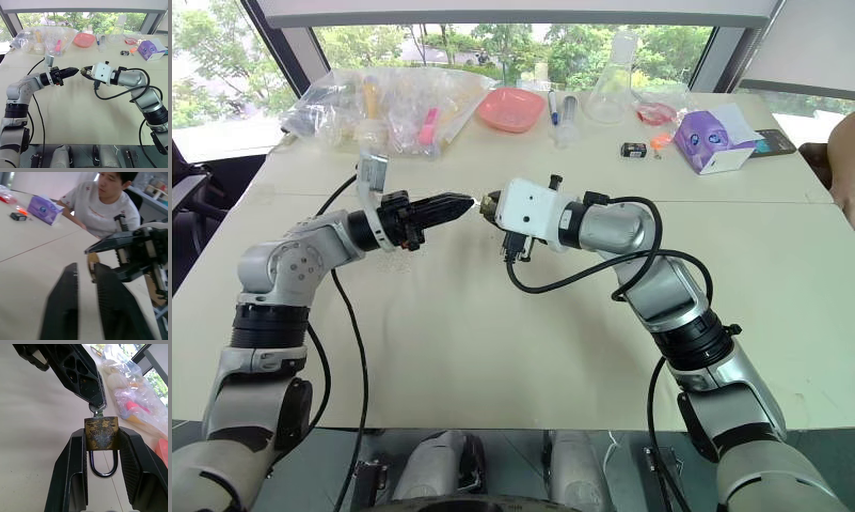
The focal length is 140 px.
depth at the seated person near (101, 203) (cm)	91
the surface at (142, 242) camera distance (cm)	16
depth of the surface at (124, 239) (cm)	15
est. distance the seated person near (101, 203) to the surface at (144, 290) (cm)	62
